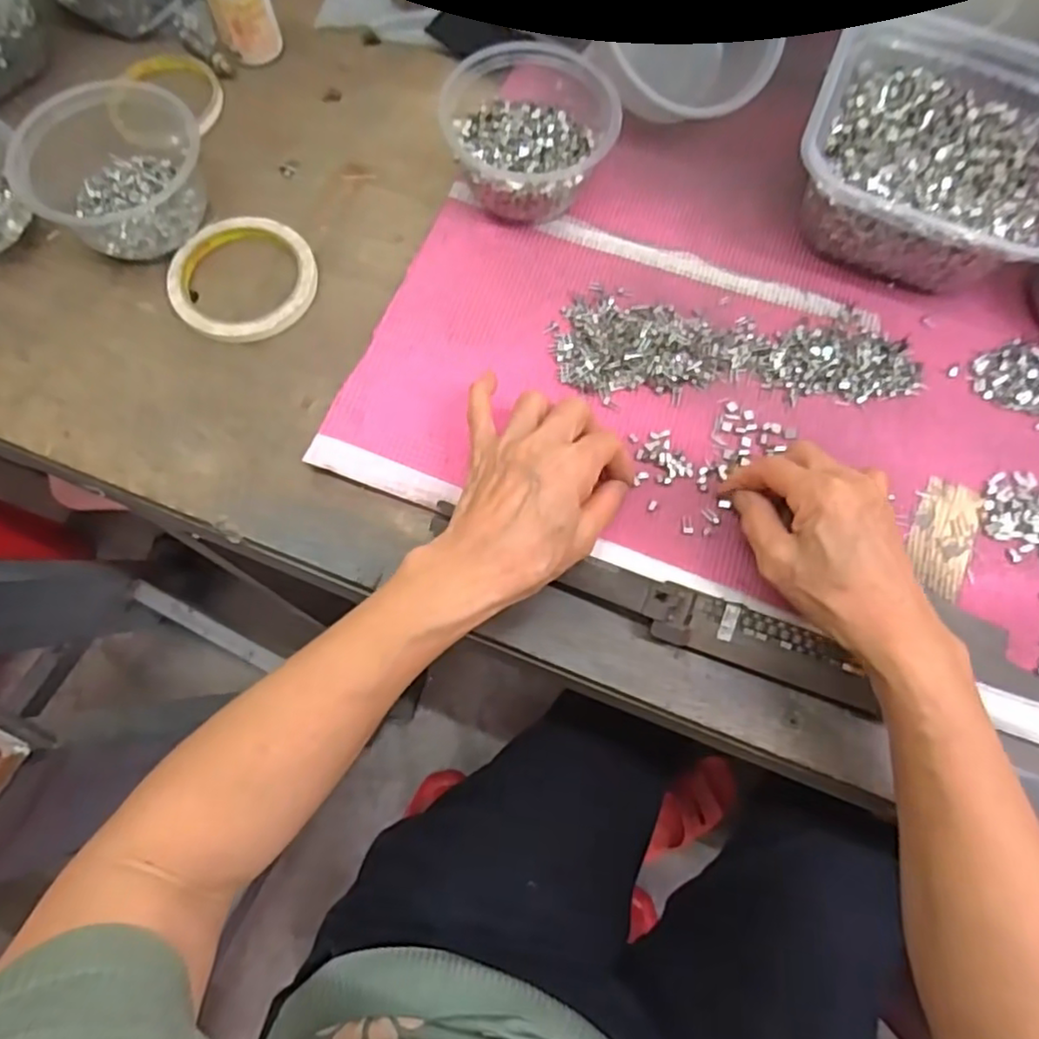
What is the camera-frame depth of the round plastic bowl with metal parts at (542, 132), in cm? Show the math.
Edges: (439, 117), (622, 117)
Physical span across the view ≈ 12.7 cm
Apparent span = 622 - 439 = 183 px
Focal length ≈ 660 px
Depth = focal length · physical span / apparent span = 660 · 12.7 / 183 = 45.8 cm
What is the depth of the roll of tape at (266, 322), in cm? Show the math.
Edges: (166, 279), (318, 279)
Physical span across the view ≈ 10.5 cm
Apparent span = 318 - 166 = 152 px
Depth = focal length · physical span / apparent span = 660 · 10.5 / 152 = 45.6 cm
